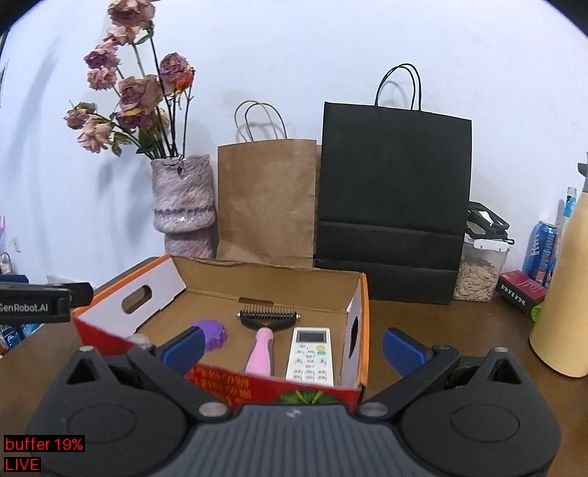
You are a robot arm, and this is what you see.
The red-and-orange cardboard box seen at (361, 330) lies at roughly 26.4 cm from the camera.
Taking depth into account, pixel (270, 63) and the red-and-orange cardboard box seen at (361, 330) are 53.5 cm apart.
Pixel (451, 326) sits 37.1 cm from the camera.
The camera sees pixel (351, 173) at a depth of 41.0 cm.
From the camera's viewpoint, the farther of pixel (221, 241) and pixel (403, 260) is pixel (221, 241).
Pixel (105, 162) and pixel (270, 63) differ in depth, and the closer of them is pixel (270, 63).
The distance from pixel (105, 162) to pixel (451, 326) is 92.1 cm.
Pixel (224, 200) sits 53.2 cm from the camera.
